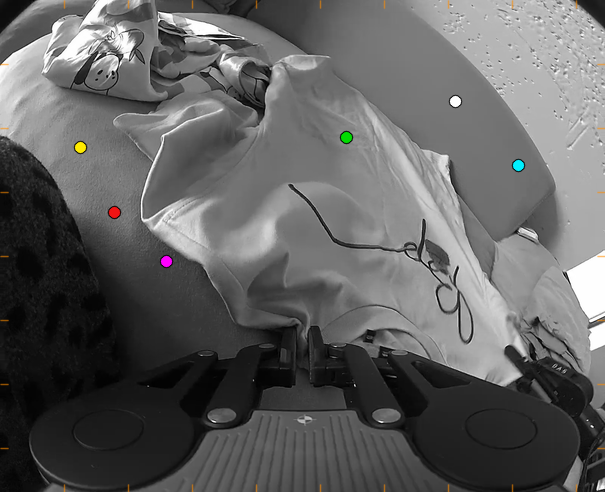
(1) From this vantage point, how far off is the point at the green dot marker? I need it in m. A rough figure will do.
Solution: 0.38 meters.
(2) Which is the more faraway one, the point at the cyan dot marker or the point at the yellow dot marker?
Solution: The point at the cyan dot marker.
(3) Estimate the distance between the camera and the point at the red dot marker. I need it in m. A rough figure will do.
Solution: 0.14 meters.
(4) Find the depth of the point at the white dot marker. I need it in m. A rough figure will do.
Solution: 0.50 meters.
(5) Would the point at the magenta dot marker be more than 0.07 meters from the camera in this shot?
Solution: Yes.
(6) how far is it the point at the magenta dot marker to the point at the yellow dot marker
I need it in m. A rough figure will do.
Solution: 0.11 meters.
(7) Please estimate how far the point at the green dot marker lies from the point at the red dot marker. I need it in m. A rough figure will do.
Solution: 0.34 meters.
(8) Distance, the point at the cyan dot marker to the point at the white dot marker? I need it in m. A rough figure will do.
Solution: 0.22 meters.
